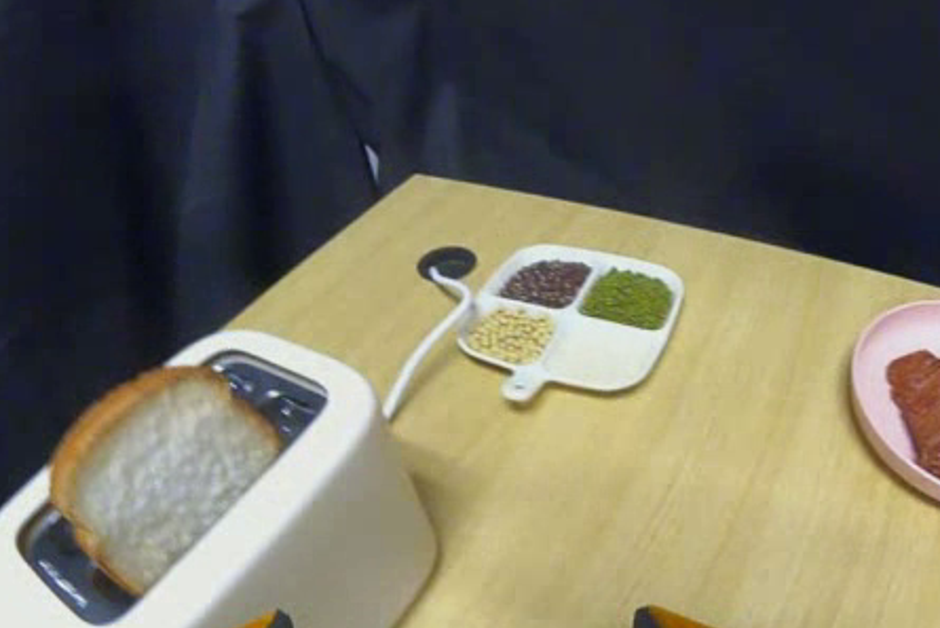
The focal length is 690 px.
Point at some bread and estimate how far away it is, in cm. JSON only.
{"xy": [161, 455], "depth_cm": 22.8}
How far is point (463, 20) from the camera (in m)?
0.791
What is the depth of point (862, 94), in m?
0.515
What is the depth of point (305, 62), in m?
0.901
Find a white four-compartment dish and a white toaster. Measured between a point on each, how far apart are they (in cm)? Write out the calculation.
White four-compartment dish: pixel (603, 354), depth ≈ 49.1 cm
White toaster: pixel (322, 550), depth ≈ 26.5 cm
Gap in the image plane ≈ 17.8 cm
Depth gap = 49.1 − 26.5 = 22.6 cm
Distance = √(gap in the image plane² + depth gap²) = √(17.8² + 22.6²) = 28.8 cm
